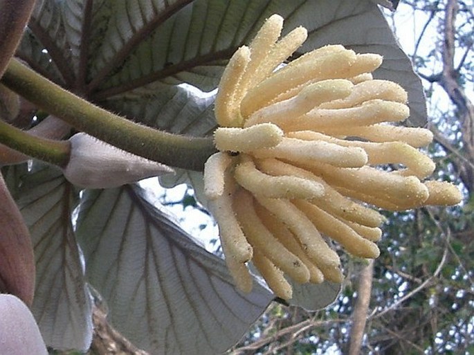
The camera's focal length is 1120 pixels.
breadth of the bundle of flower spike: 10.0 cm.
